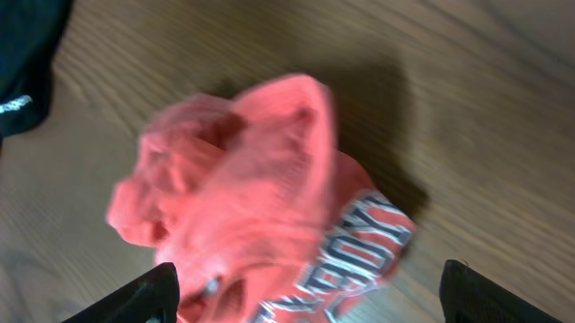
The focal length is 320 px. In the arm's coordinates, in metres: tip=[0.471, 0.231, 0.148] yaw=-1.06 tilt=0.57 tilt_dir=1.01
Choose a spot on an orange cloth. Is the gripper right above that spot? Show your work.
Orange cloth: pixel (257, 208)
Where the gripper would land: (355, 241)
Gap right in the picture ≈ -0.045 m
Gap up in the picture ≈ 0.020 m
Picture right, in the arm's axes = (cos(yaw), sin(yaw)) = (cos(-1.06), sin(-1.06)) = (0.489, -0.872)
Picture up, in the arm's axes = (-sin(yaw), cos(yaw)) = (0.872, 0.489)
Move = gap right * picture right + gap up * picture up = -0.045 * (0.489, -0.872) + 0.020 * (0.872, 0.489) = (-0.005, 0.049) m
New position = tip + move = (0.471, 0.231) + (-0.005, 0.049) = (0.466, 0.280) m
Distance to move = sqrt((-0.005)^2 + 0.049^2) = 0.049 m
Lined up (within 0.02 m)? 0.049 >= 0.02, so no
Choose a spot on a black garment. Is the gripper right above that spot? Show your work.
Black garment: pixel (33, 18)
Where the gripper would land: (355, 241)
Gap right in the picture ≈ -0.359 m
Gap up in the picture ≈ 0.220 m
Picture right, in the arm's axes = (cos(yaw), sin(yaw)) = (cos(-1.06), sin(-1.06)) = (0.489, -0.872)
Picture up, in the arm's axes = (-sin(yaw), cos(yaw)) = (0.872, 0.489)
Move = gap right * picture right + gap up * picture up = -0.359 * (0.489, -0.872) + 0.220 * (0.872, 0.489) = (0.016, 0.421) m
New position = tip + move = (0.471, 0.231) + (0.016, 0.421) = (0.487, 0.652) m
Distance to move = sqrt(0.016^2 + 0.421^2) = 0.421 m
Lined up (within 0.02 m)? 0.421 >= 0.02, so no
